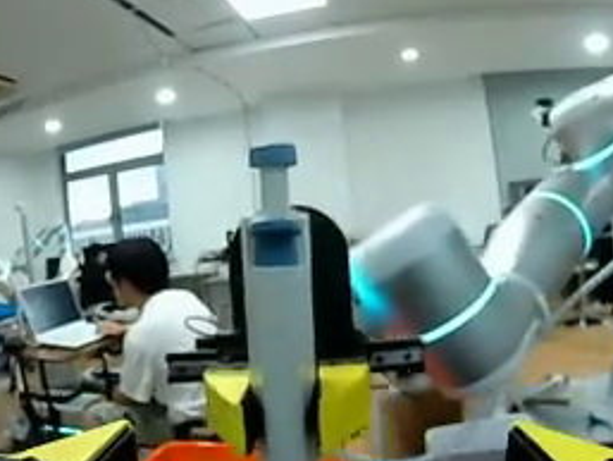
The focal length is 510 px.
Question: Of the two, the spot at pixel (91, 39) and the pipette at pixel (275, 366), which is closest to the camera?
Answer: the pipette at pixel (275, 366)

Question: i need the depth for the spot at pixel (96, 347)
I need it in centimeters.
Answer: around 201.2 cm

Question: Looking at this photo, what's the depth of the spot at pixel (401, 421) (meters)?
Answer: around 2.238 m

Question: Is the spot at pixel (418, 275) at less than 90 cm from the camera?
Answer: yes

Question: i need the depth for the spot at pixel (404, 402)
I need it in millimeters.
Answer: around 2233 mm

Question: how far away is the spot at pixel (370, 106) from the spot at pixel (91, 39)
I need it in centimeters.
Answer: around 303.4 cm

